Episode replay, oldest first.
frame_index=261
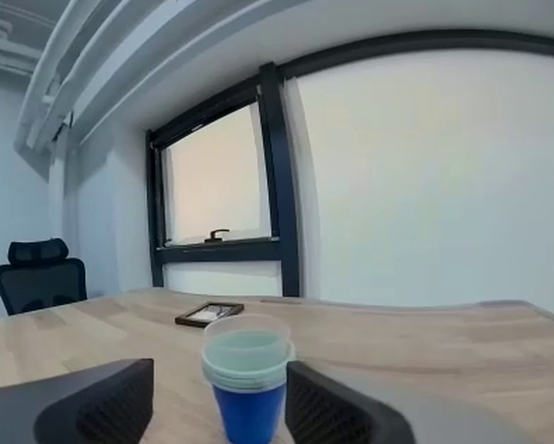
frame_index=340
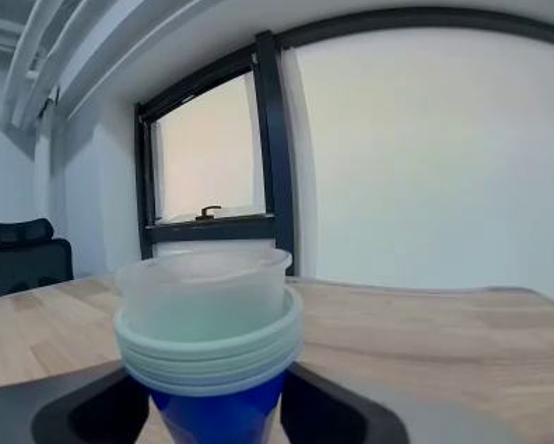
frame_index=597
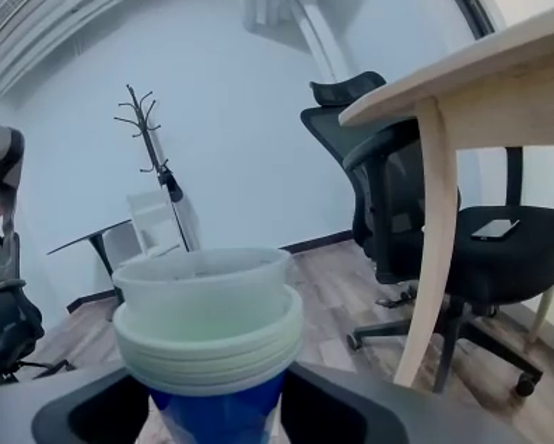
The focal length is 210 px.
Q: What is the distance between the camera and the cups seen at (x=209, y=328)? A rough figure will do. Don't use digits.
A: Five centimetres.
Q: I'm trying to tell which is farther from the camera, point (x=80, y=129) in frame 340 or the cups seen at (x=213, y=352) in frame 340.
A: Point (x=80, y=129) in frame 340.
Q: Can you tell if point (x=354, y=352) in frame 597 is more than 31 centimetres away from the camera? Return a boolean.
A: True
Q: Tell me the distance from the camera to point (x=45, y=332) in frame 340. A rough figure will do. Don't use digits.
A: Seventeen centimetres.
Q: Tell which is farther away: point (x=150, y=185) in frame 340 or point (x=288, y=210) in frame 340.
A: Point (x=150, y=185) in frame 340.
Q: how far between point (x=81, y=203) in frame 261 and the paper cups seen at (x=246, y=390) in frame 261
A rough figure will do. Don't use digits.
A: One hundred ninety centimetres.
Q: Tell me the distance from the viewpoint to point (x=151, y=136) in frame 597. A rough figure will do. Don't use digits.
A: One hundred fifty-two centimetres.
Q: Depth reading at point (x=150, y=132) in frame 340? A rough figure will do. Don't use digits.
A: One hundred eighteen centimetres.
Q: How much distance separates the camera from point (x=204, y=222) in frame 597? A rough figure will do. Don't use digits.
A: One hundred seventy-two centimetres.
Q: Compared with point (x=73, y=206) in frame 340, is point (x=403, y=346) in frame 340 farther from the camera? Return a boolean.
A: False
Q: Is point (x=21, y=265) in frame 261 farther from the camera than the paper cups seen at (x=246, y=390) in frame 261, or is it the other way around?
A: Point (x=21, y=265) in frame 261.
